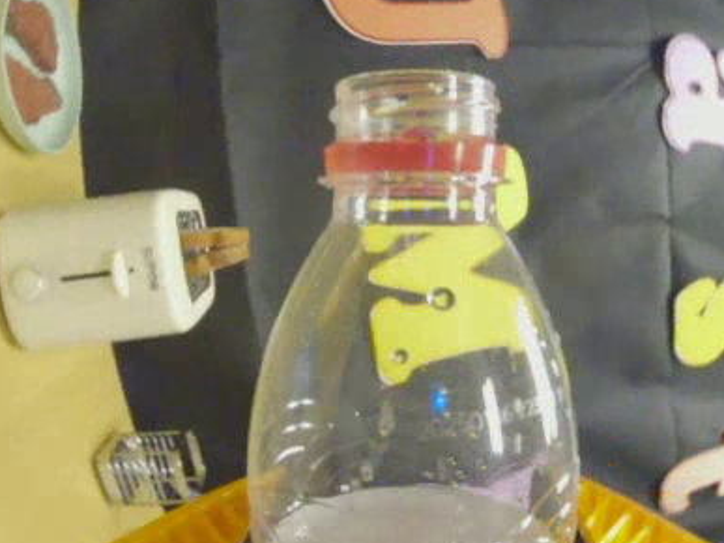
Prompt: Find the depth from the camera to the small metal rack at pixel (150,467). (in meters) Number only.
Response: 0.591

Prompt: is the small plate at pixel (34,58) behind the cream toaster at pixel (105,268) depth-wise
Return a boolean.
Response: true

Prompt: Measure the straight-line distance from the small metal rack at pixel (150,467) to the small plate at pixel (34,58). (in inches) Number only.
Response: 19.8

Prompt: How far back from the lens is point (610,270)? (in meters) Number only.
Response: 0.984

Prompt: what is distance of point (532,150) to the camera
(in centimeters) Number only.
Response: 90.9

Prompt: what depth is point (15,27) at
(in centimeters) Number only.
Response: 49.5

